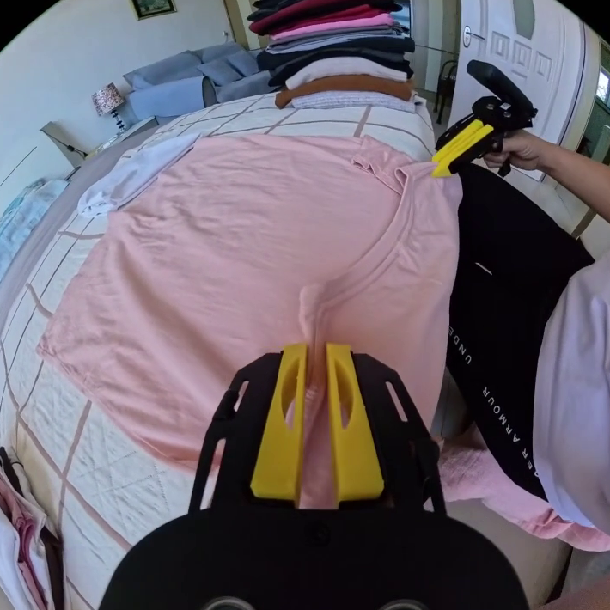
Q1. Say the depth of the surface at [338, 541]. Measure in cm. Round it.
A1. 4

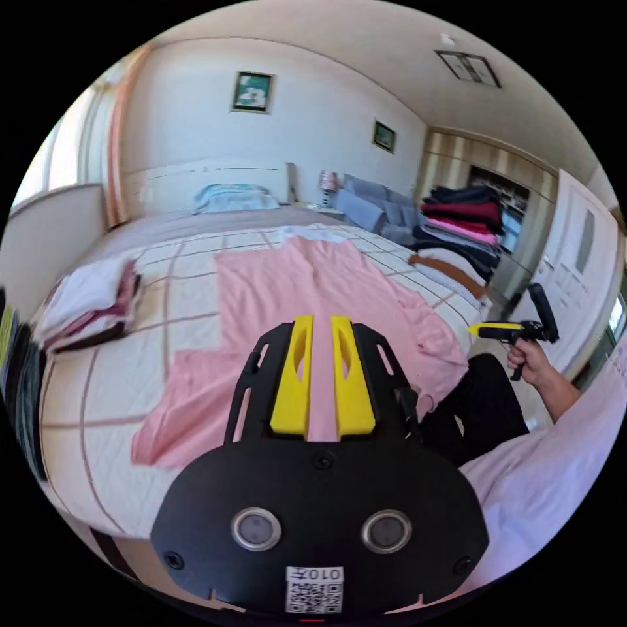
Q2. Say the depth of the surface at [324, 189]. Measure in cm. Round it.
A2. 193

